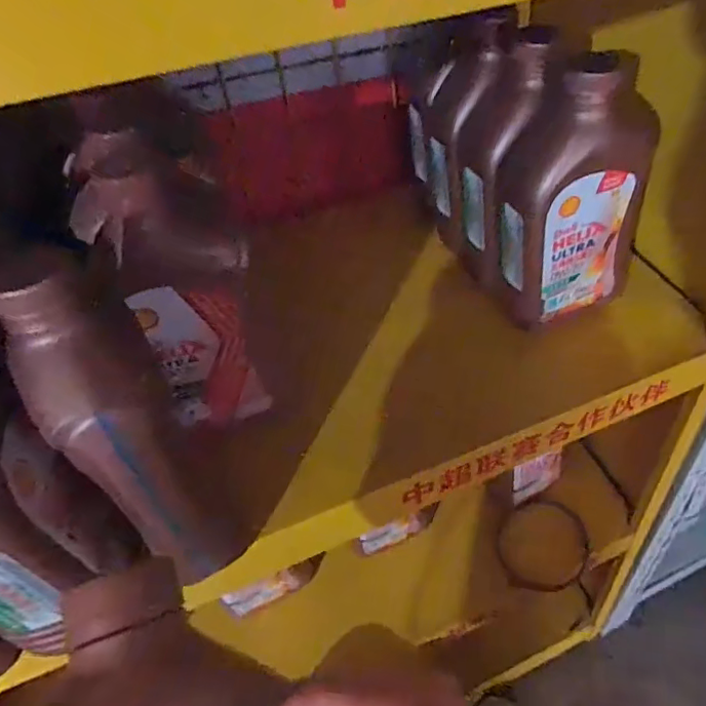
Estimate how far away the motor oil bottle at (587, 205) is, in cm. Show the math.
Opposite edges: (600, 50), (533, 327)
Real size ≈ 23.0 cm
Size in pixels = √((600 − 533)² + (327 − 50)²) = 285 px
Focal length ≈ 580 px
Depth = focal length × real size / size in pixels = 580 × 23.0 / 285 = 46.8 cm
